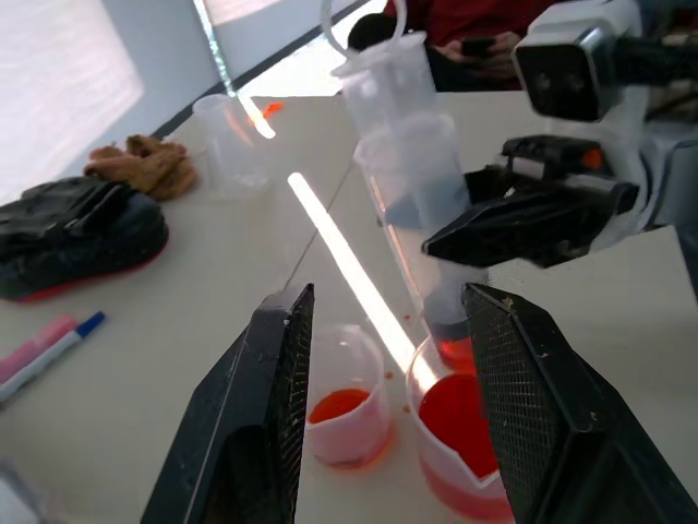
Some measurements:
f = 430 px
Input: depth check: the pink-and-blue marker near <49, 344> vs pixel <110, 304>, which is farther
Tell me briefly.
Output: Of the pink-and-blue marker near <49, 344> and pixel <110, 304>, the one sitting further away is pixel <110, 304>.
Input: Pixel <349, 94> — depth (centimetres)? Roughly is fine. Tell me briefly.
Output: The range from the camera to pixel <349, 94> is 16 cm.
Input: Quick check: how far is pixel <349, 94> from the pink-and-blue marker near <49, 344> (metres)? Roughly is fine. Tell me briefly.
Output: The distance from pixel <349, 94> to the pink-and-blue marker near <49, 344> is 0.45 m.
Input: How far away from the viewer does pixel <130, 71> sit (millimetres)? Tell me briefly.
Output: In camera coordinates, pixel <130, 71> has a depth of 980 mm.
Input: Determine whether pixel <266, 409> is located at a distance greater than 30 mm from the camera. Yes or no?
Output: yes
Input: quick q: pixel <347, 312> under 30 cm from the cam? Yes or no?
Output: no
